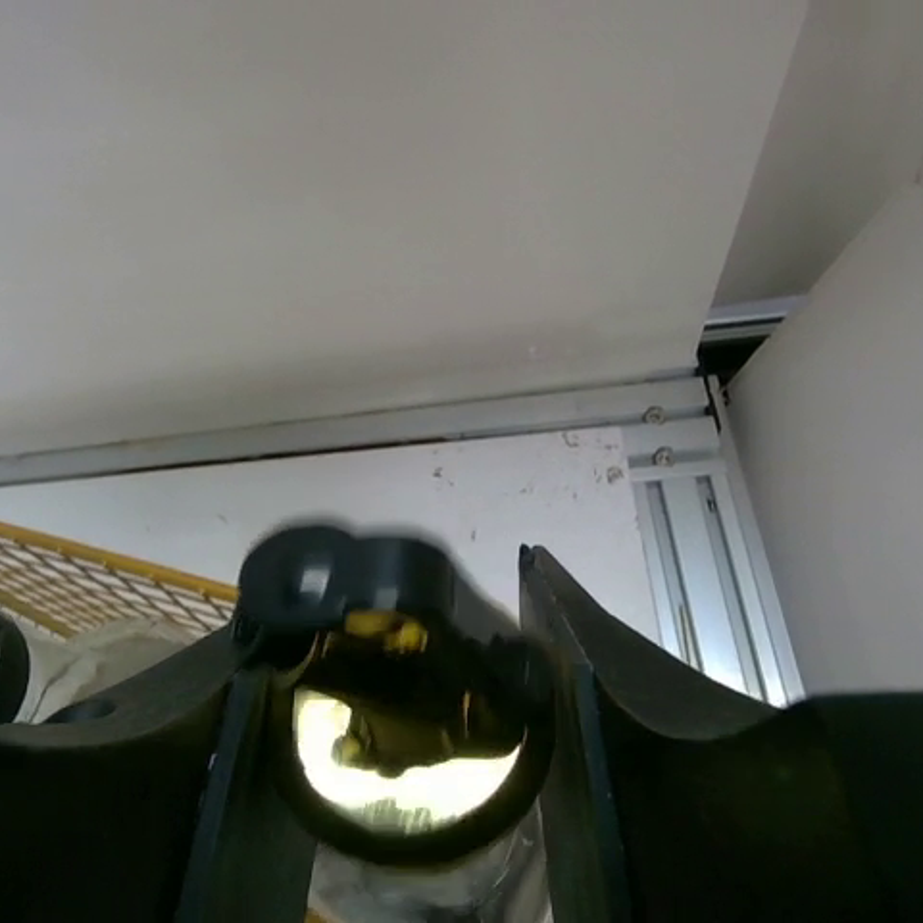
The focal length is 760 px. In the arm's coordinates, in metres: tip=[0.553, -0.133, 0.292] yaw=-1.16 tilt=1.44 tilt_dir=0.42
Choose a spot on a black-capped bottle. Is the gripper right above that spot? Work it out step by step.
Black-capped bottle: pixel (400, 760)
Where the gripper would land: (491, 794)
Offset right in the image ≈ -0.001 m
Offset up in the image ≈ -0.043 m, after correcting for the viewing angle (in raw pixels, the point is above the landing spot)
Image right, in the arm's axes = (cos(yaw), sin(yaw)) = (cos(-1.16), sin(-1.16)) = (0.399, -0.917)
Image up, in the arm's axes = (-sin(yaw), cos(yaw)) = (0.917, 0.399)
Move = offset right × image right + offset up × image up = -0.001 × (0.399, -0.917) + (-0.043) × (0.917, 0.399) = (-0.040, -0.016) m
Goal = tip + move = (0.553, -0.133) + (-0.040, -0.016) = (0.513, -0.149) m
Distance to move = √((-0.040)² + (-0.016)²) = 0.043 m
Lined up (within 0.02 m)? 0.043 ≥ 0.02, so no
